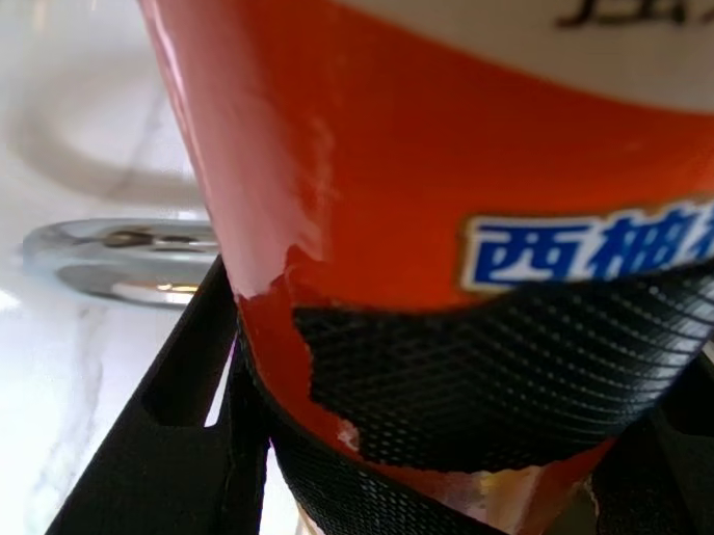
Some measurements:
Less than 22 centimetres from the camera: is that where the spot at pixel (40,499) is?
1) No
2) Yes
1
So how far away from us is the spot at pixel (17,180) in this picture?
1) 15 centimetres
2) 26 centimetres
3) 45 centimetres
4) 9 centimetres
3
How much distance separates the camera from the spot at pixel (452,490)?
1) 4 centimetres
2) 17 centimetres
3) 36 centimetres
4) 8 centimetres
4
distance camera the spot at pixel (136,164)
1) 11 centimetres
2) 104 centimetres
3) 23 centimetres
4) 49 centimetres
4
